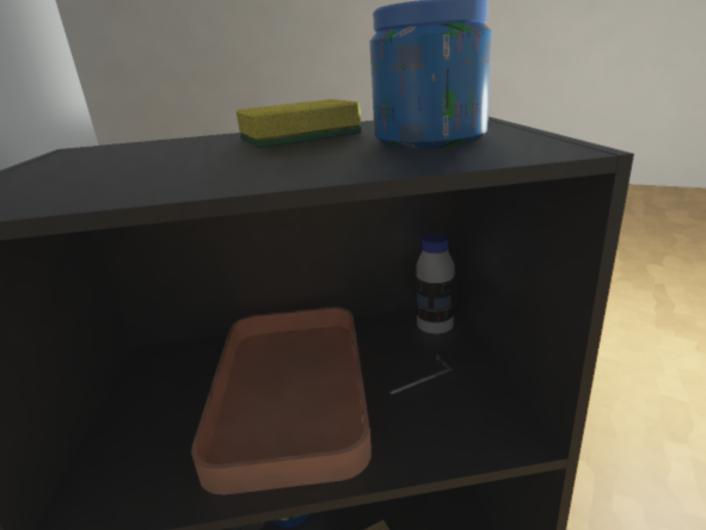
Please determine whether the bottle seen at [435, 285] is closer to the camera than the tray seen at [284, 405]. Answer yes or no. no
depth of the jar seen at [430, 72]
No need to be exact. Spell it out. thirty centimetres
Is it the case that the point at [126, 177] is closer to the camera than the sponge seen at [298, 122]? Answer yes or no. yes
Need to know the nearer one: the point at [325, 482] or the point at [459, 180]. the point at [459, 180]
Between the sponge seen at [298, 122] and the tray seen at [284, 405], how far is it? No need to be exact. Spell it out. twenty-seven centimetres
